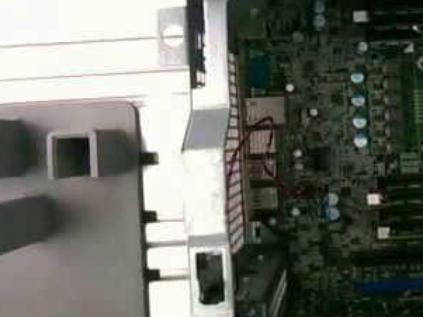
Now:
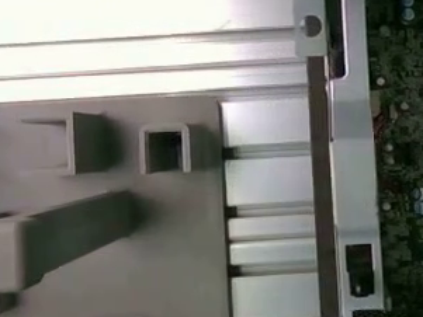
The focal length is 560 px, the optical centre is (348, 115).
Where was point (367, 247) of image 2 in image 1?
[218, 255]
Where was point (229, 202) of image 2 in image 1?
[146, 207]
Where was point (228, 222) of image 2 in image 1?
[145, 227]
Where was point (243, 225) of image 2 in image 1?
[160, 229]
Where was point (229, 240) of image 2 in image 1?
[146, 245]
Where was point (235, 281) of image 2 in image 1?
[152, 285]
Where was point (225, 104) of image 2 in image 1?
[142, 109]
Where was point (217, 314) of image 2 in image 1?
out of view
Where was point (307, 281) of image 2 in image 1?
hidden
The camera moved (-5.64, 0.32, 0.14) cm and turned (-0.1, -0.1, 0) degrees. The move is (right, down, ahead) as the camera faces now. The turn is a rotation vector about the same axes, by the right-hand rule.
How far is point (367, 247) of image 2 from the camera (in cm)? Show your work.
In image 1: (218, 255)
Lens distortion: small
Without the rotation = (218, 255) rotated by (0.1, 0.1, 0) degrees = (219, 254)
Shift in x = 219 - 367 = -148 px
Pixels from centre = 219 - 348 = -129 px
Depth = (focal length * move right - pixels from centre * move ahead) / shift = (560 * (-5.64) - (-129) * 0.14) / (-148) = (-3158.4 - (-18.06)) / (-148) = -3140.34 / (-148) = 21.2 cm
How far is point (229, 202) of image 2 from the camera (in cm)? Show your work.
In image 1: (146, 207)
Lens distortion: small
Without the rotation = (146, 207) rotated by (0.1, 0.1, 0) degrees = (147, 206)
Shift in x = 147 - 229 = -82 px
Pixels from centre = 147 - 348 = -201 px
Depth = (focal length * move right - pixels from centre * move ahead) / shift = (560 * (-5.64) - (-201) * 0.14) / (-82) = (-3158.4 - (-28.14)) / (-82) = -3130.26 / (-82) = 38.2 cm
